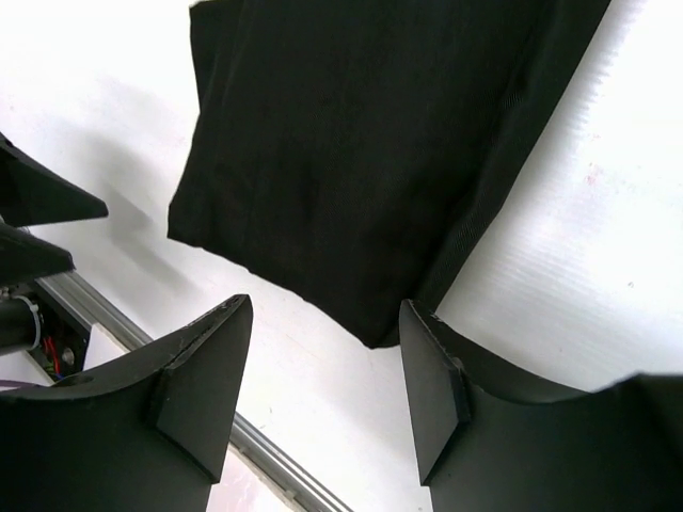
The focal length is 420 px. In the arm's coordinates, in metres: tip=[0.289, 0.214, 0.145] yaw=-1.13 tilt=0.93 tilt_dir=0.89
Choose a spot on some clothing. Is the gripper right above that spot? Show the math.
Clothing: at (363, 160)
Spot straight below the gripper: (424, 278)
Error right in the picture: about -0.036 m
Error up in the picture: about 0.068 m
Picture right, in the arm's axes = (cos(yaw), sin(yaw)) = (cos(-1.13), sin(-1.13)) = (0.427, -0.904)
Picture up, in the arm's axes = (-sin(yaw), cos(yaw)) = (0.904, 0.427)
Move = error right * picture right + error up * picture up = -0.036 * (0.427, -0.904) + 0.068 * (0.904, 0.427) = (0.046, 0.062) m
New position = tip + move = (0.289, 0.214) + (0.046, 0.062) = (0.335, 0.276) m
Length of the move = sqrt(0.046^2 + 0.062^2) = 0.077 m
Lined up (within 0.02 m)? 0.077 >= 0.02, so no
